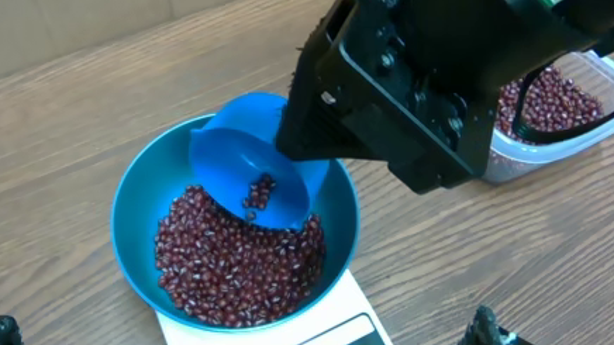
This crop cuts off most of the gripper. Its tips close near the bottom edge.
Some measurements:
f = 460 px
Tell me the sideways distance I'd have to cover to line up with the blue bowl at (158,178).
To line the gripper up with the blue bowl at (158,178), it needs to move 7 cm left.
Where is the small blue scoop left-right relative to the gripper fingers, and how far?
The lateral shift required before the jaws line up with the small blue scoop is 1 cm left.
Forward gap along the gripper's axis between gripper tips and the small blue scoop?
Moving straight along its axis, the tool tip reaches the level of the small blue scoop after 20 cm.
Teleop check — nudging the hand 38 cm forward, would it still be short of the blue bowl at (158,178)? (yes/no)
no
